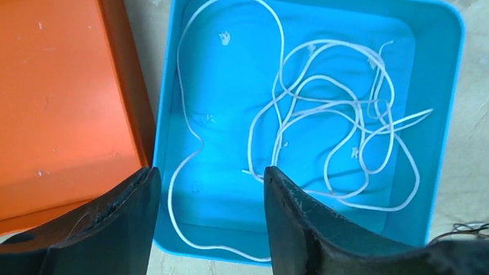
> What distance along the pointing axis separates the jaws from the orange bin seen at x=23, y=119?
Estimated 9.6 cm.
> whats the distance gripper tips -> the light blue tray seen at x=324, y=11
roughly 17.5 cm
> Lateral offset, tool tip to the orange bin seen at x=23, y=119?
Approximately 15.4 cm left.
